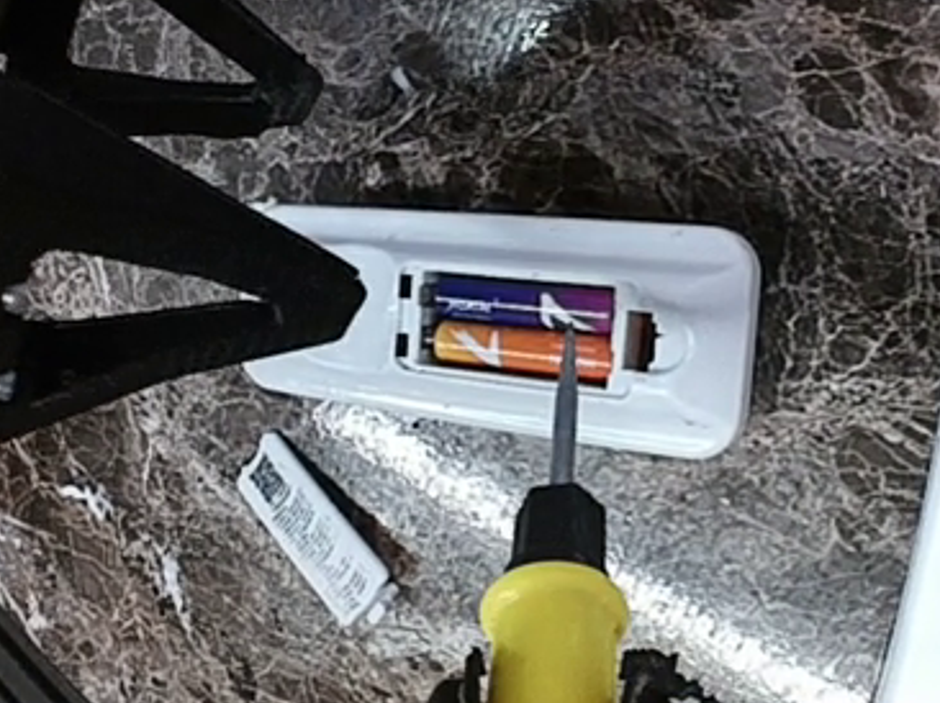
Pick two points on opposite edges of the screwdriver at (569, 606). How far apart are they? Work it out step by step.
Actual size ≈ 1.8 cm
Edge pixels: (481, 606), (625, 607)
Size in pixels = √((625 − 481)² + (607 − 606)²) = 144 px
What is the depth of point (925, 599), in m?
0.159
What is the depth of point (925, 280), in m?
0.176
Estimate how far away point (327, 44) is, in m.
0.233
